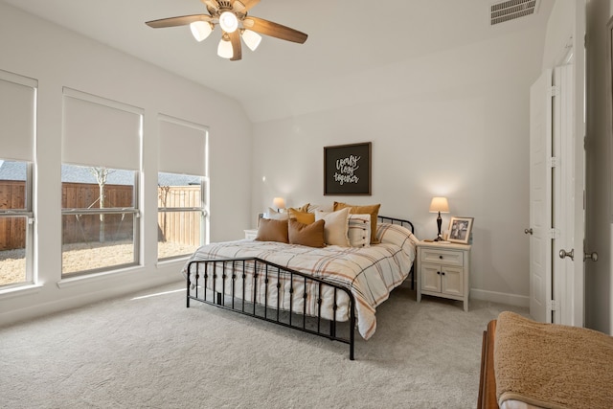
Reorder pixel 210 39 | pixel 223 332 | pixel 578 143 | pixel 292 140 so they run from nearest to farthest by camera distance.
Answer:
pixel 578 143 < pixel 223 332 < pixel 210 39 < pixel 292 140

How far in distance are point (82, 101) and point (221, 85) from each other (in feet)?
6.28

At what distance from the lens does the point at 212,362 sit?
2154 millimetres

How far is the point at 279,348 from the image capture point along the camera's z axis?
7.75ft

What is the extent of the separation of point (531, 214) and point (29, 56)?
17.5ft

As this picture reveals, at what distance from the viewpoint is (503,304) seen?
3.45 meters

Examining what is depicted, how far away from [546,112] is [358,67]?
221cm

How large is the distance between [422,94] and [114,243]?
455cm

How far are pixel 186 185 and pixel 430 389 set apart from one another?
13.6 feet

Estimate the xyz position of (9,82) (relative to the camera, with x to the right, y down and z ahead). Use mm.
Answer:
(-2888, -1181, 2842)

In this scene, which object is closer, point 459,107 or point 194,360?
point 194,360

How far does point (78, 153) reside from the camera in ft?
11.0

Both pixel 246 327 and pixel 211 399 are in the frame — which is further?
pixel 246 327

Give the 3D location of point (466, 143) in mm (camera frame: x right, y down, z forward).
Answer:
(2027, -774, 3697)

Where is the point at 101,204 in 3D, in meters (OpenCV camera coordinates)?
(-2.59, 0.00, 3.69)

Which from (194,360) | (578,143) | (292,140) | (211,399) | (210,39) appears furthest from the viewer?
(292,140)

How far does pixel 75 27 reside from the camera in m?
3.15

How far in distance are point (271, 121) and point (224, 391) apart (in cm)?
447

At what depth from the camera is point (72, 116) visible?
3.29 meters

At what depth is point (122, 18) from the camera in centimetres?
297

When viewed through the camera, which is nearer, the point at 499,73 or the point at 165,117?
the point at 499,73

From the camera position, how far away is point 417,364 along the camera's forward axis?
2146 millimetres

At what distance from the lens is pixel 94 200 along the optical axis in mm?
3625
